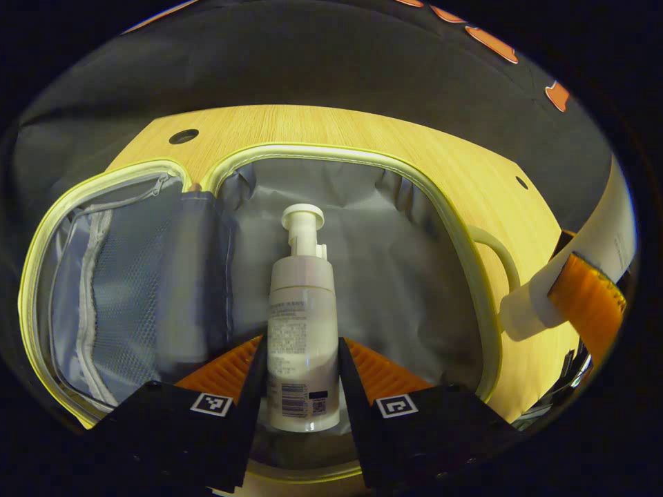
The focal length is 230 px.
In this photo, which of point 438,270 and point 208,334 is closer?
point 208,334

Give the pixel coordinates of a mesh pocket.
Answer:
(117, 289)

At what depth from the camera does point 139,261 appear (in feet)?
0.462

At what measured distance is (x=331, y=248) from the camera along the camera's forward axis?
208 millimetres

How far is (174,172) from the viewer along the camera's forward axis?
168mm

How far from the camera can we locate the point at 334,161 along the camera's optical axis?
0.654 feet

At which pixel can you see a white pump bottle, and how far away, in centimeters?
(301, 310), 12.7 centimeters

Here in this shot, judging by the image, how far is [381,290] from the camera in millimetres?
196

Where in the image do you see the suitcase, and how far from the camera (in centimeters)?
(347, 155), 19.8 centimeters

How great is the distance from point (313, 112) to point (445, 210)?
375 mm

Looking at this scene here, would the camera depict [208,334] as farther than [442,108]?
No

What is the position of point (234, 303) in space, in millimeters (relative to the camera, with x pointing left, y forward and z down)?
(77, 160, 50)

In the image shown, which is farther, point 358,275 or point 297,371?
point 358,275

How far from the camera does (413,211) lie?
0.228 m

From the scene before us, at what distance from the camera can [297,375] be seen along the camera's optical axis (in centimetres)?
10.4

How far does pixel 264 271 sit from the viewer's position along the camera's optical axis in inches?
7.00

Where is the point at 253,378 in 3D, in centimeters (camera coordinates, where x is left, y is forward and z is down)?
(3.7, 8.7, 7.4)

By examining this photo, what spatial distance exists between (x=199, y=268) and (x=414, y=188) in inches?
8.56

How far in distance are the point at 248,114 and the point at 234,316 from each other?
44.1 cm

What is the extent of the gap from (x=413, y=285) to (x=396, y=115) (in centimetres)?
48.2

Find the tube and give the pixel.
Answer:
(581, 249)
